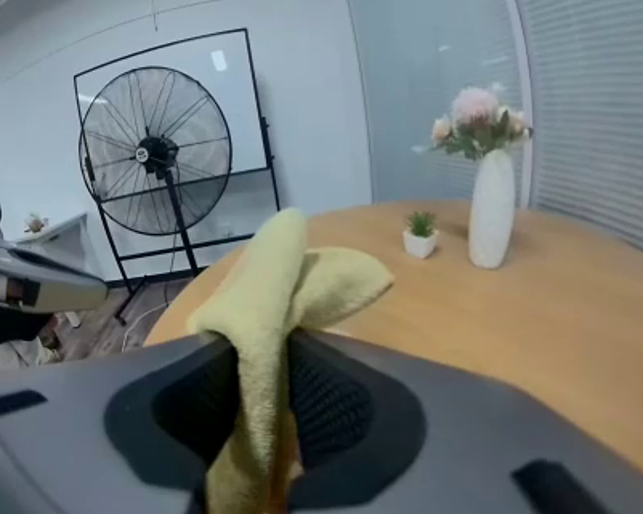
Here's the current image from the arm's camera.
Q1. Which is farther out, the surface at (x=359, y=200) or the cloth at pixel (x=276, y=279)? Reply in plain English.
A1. Farther: the surface at (x=359, y=200)

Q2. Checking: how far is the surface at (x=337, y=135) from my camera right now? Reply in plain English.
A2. Roughly 1.585 metres.

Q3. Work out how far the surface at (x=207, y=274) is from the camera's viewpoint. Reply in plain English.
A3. It's about 0.482 metres away.

